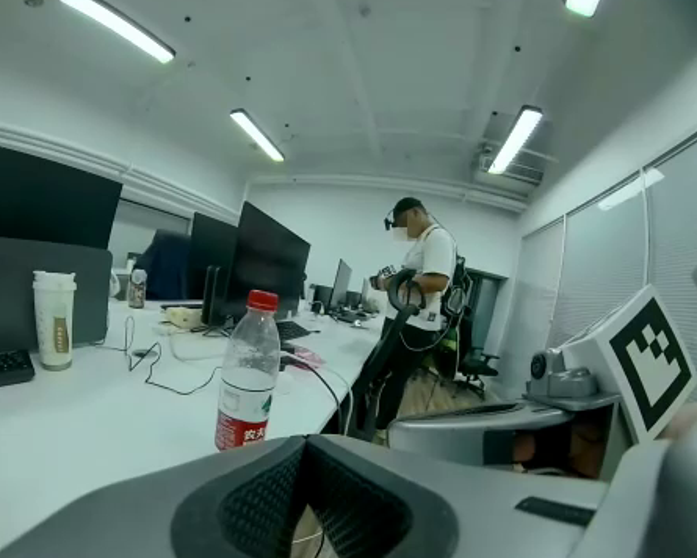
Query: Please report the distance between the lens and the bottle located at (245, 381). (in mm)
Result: 209 mm
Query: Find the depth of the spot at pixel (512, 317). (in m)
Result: 3.187 m
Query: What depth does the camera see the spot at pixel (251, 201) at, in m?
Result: 4.175 m
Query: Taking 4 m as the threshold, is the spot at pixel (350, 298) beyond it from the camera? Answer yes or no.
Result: no
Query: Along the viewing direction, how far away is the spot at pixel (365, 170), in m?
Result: 3.923 m
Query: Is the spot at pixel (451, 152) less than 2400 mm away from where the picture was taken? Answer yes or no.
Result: no
